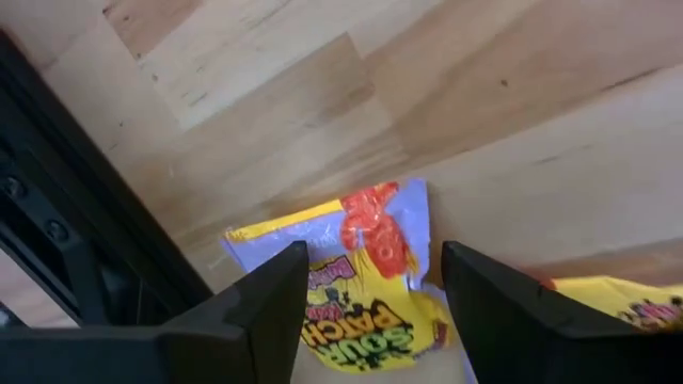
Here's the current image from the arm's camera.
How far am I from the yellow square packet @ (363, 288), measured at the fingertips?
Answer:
0.011 metres, roughly.
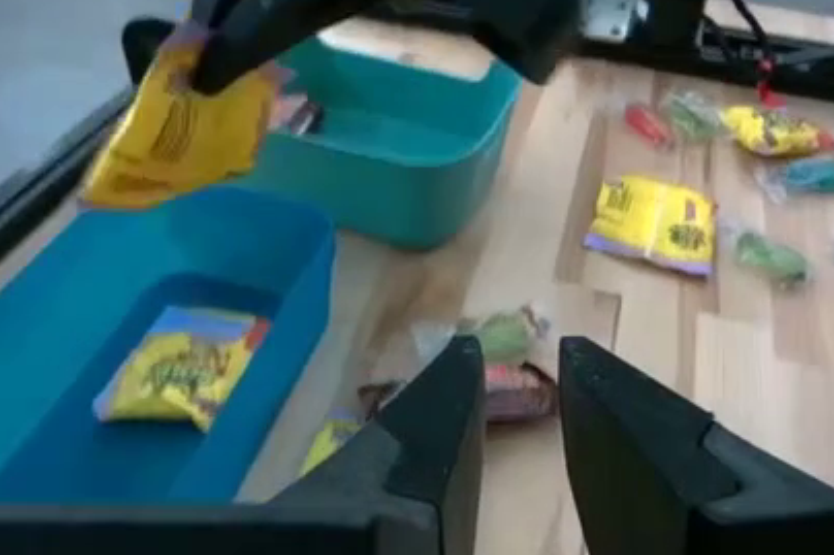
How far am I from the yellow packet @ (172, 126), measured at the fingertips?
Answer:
0.168 metres, roughly.
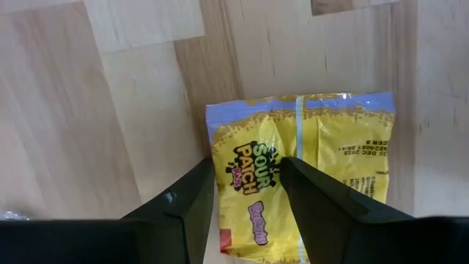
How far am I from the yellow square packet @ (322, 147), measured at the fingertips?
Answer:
0.031 metres, roughly.
